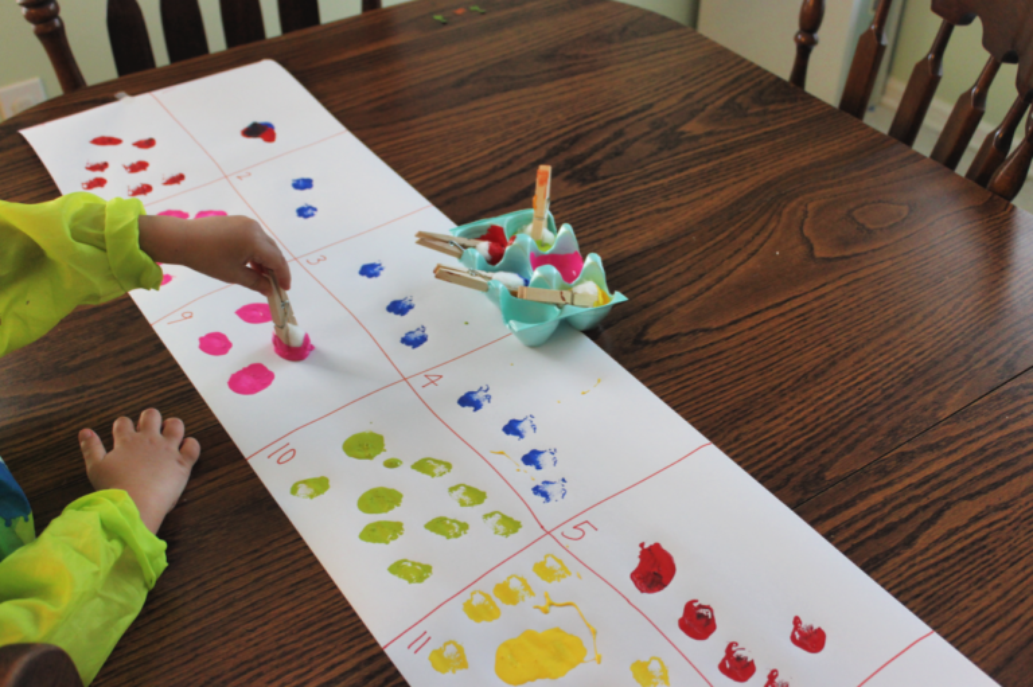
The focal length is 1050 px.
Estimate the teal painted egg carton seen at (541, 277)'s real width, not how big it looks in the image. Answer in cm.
8.9

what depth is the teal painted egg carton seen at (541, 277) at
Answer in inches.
32.0

